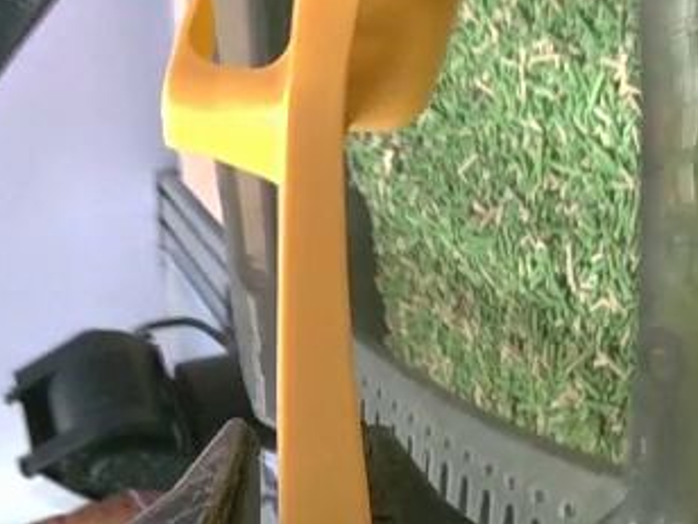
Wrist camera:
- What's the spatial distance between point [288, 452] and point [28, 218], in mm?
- 699 mm
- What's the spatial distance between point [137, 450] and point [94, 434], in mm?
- 24 mm
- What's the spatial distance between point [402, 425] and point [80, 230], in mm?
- 576 mm
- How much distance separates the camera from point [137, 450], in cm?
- 46.4 cm
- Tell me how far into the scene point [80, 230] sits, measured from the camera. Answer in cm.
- 76.6 cm
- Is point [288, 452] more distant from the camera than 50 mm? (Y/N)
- Y
